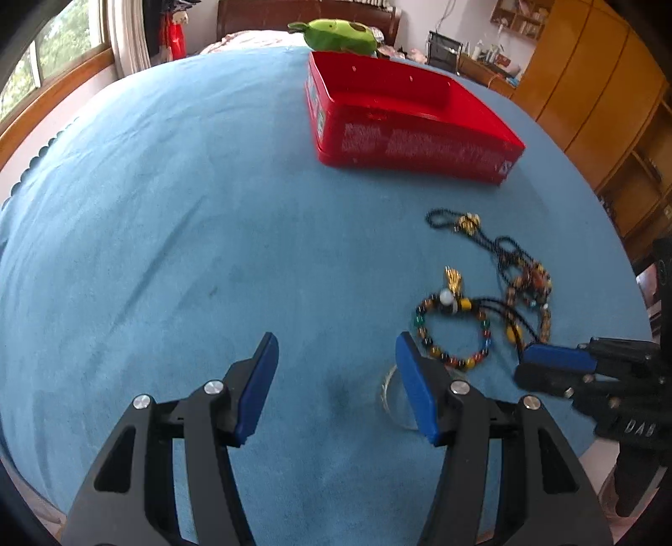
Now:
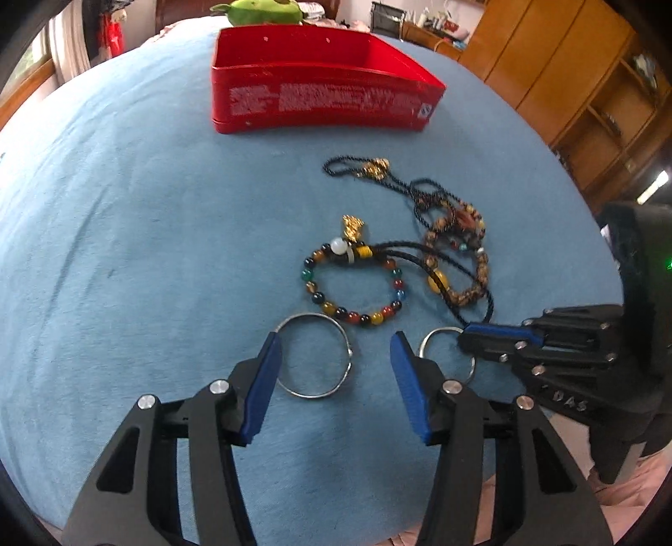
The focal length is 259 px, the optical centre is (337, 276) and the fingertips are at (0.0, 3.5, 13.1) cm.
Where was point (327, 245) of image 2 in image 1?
[436, 295]
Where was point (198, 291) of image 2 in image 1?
[315, 325]
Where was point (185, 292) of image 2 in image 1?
[301, 324]
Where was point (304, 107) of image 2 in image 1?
[407, 153]
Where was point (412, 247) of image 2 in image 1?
[499, 302]
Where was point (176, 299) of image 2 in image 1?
[292, 331]
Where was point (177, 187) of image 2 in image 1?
[287, 215]
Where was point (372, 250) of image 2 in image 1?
[471, 303]
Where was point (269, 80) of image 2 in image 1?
[382, 123]
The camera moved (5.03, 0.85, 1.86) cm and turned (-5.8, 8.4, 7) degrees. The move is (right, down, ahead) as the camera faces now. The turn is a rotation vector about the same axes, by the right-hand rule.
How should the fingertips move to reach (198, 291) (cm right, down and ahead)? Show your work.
Same point in image 1: (315, 325)
Lens distortion: too large to triangulate
Depth by eye: about 14.1 cm
Right of the camera: about -8.4 cm
Down from the camera: about 0.9 cm
From the fingertips = (right, down, depth) - fingertips = (-8.4, 0.9, 14.1) - (0.0, 3.5, 13.1) = (-8.4, -2.6, 1.0) cm
Between the fingers? no
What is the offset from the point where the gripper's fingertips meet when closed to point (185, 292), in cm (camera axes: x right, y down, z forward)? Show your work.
Same point in image 1: (301, 324)
Lens distortion: too large to triangulate
Depth by eye: about 13.8 cm
Right of the camera: about -9.2 cm
Down from the camera: about 1.0 cm
From the fingertips = (right, down, depth) - fingertips = (-9.2, 1.0, 13.8) - (0.0, 3.5, 13.1) = (-9.2, -2.5, 0.7) cm
Between the fingers? no
